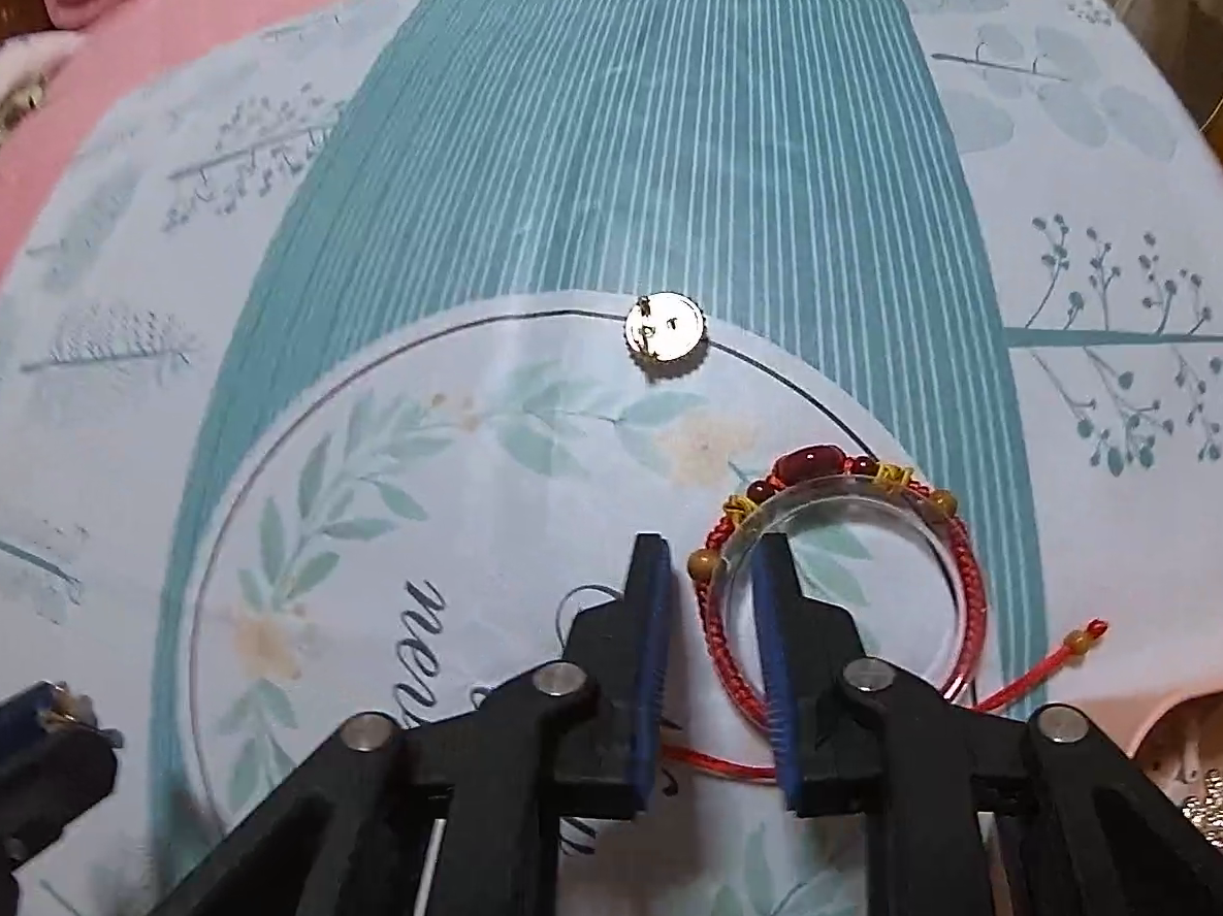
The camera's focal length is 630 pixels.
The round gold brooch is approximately 0.020 metres in width.
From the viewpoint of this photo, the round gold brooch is 0.149 metres away.
